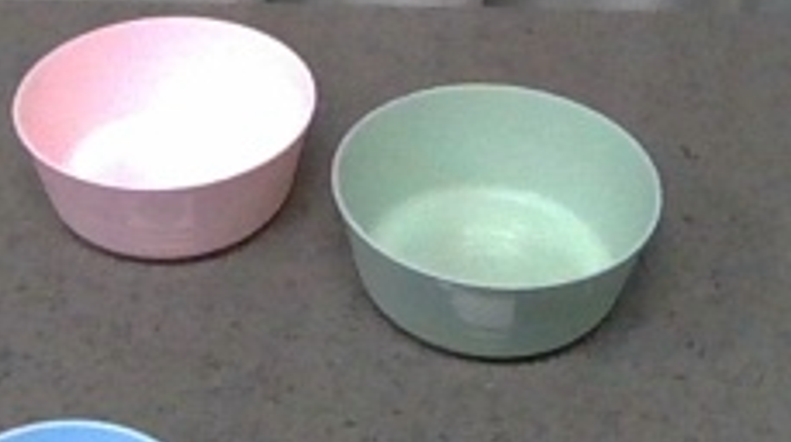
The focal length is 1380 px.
The breadth of the green round plastic bowl at (499,208) is about 0.114 metres.
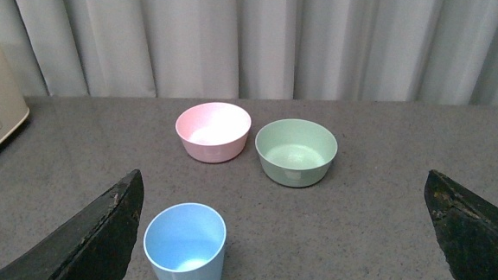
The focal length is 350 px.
The breadth of the pink round plastic bowl at (212,130) is about 0.112 metres.
